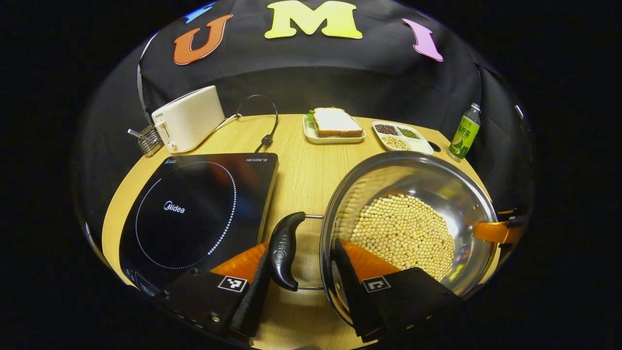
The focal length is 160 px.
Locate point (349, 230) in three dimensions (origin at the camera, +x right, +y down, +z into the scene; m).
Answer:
(0.054, 0.082, 0.194)

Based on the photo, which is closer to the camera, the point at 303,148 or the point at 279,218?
the point at 279,218

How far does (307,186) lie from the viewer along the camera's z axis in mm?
264

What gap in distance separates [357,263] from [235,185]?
0.184 meters

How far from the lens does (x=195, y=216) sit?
155 mm

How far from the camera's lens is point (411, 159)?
7.76 inches

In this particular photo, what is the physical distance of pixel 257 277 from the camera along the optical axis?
79mm

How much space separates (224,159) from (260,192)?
11.3 centimetres

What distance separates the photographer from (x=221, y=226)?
0.151m

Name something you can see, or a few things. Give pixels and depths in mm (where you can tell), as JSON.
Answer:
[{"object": "pot", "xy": [412, 170], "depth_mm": 208}, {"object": "white toaster", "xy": [188, 118], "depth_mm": 292}, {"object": "small tray", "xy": [333, 138], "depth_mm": 342}, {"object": "wire basket", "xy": [143, 138]}, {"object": "black induction cooktop", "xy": [198, 204], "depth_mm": 169}, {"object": "wooden table", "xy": [301, 170], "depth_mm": 293}]

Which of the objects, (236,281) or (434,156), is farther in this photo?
(434,156)

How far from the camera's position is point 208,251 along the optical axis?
12.5 centimetres

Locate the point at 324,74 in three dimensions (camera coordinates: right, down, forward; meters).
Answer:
(0.057, -0.429, 0.450)

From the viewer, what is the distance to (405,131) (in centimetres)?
38.0

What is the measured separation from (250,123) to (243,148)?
0.176 m

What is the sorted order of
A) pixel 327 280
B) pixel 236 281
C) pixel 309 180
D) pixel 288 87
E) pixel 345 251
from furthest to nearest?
pixel 288 87
pixel 309 180
pixel 345 251
pixel 327 280
pixel 236 281

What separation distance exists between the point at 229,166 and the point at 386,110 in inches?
24.56

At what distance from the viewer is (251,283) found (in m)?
0.071
